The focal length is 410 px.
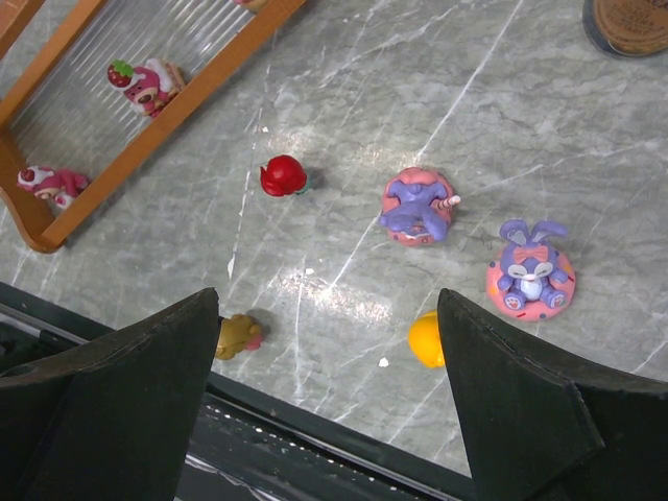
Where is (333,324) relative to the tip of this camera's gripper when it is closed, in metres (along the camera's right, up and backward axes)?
(-0.003, -0.052, -0.232)

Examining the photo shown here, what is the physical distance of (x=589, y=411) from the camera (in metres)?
0.057

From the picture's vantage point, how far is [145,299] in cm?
45.9

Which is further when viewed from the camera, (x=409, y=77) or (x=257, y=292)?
(x=257, y=292)

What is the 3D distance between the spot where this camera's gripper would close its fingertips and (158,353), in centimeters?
6.4

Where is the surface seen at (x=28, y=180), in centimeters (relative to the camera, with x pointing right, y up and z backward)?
(-32.5, 7.1, -42.0)

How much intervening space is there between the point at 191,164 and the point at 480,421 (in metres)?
0.399

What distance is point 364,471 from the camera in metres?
0.381

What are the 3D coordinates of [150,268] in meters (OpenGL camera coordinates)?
(-0.212, -0.023, -0.454)

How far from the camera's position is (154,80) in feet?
1.271

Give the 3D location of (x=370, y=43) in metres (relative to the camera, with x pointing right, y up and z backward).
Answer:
(0.024, 0.179, -0.356)

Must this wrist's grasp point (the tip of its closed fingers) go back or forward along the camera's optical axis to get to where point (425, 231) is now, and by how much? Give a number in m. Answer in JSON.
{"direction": "forward", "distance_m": 0.147}

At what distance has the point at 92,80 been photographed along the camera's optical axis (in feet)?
1.525

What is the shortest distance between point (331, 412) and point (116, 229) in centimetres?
31.7

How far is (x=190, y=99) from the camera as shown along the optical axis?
395 mm

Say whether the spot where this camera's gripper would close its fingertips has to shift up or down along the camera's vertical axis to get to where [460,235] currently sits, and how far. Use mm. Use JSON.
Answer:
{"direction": "up", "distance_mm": 29}

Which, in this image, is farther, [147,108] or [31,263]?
[31,263]

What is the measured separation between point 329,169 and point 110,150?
0.270 metres

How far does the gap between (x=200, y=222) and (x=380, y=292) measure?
0.665 feet

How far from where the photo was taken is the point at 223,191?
16.33 inches

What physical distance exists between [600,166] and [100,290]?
0.523 m

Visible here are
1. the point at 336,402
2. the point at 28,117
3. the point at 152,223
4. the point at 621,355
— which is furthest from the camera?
the point at 28,117

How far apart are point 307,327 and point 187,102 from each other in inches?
9.70

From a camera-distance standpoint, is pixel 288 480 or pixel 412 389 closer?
pixel 412 389

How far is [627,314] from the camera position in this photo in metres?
0.300

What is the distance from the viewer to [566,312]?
314 mm

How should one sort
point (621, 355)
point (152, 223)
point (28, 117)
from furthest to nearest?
1. point (28, 117)
2. point (152, 223)
3. point (621, 355)
